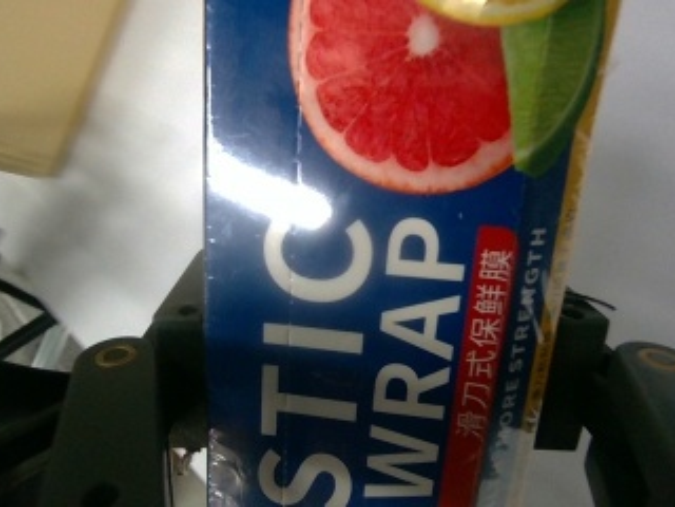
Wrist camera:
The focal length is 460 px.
Operator: What's the distance from my viewpoint to the point at column 68, row 123, in centimeters? Leave out the unit.
Robot: 36.1
Operator: What's the distance from my viewpoint to the point at column 420, row 368, in centimeters? Leave out the unit.
Robot: 6.6
Operator: What's the distance from my viewpoint to the point at column 292, row 208, in centimeters? Leave out the unit.
Robot: 6.2
Operator: What's the distance from my viewpoint to the point at column 642, row 326, in centimeters? Leave out the unit.
Robot: 17.7
